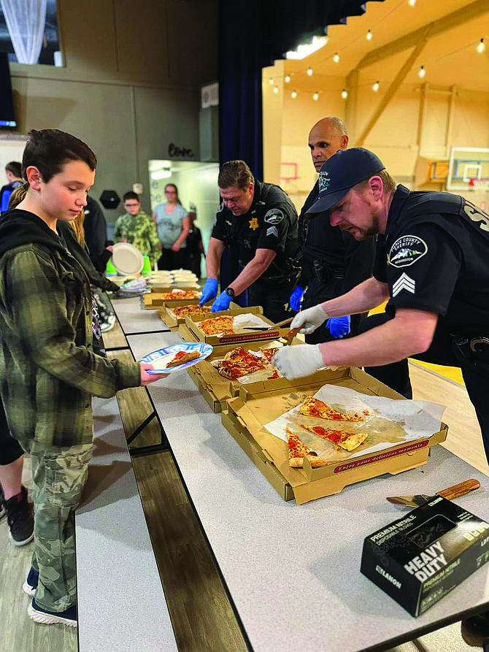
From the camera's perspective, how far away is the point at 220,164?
574 centimetres

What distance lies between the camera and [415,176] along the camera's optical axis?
9.56 m

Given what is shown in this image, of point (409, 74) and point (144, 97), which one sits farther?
point (409, 74)

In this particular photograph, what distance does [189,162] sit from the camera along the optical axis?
6441 mm

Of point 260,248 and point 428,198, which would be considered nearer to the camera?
point 428,198

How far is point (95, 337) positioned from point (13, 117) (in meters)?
4.75

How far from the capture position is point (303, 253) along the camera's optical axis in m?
2.54

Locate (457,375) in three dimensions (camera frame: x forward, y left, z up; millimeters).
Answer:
(4016, -1901, -443)

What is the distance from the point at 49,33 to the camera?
224 inches

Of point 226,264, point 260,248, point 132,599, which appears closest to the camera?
point 132,599

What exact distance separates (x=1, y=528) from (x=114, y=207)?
486 centimetres

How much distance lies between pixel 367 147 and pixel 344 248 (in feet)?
24.9

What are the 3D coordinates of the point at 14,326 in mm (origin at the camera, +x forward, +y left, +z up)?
(1216, 623, -2)

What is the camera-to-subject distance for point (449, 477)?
112 cm

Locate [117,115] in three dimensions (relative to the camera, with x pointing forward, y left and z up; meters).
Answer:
(6.11, 1.73, 2.86)

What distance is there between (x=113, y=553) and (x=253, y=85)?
490 cm

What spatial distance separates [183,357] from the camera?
1496 millimetres

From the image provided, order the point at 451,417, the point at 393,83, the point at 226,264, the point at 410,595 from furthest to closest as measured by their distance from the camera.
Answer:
the point at 393,83 > the point at 226,264 > the point at 451,417 > the point at 410,595

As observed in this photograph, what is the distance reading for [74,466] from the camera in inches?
53.6

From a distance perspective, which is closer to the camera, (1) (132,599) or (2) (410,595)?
(2) (410,595)

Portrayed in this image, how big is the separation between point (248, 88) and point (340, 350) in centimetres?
459

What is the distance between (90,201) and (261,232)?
1.94m

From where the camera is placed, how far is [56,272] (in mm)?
1210
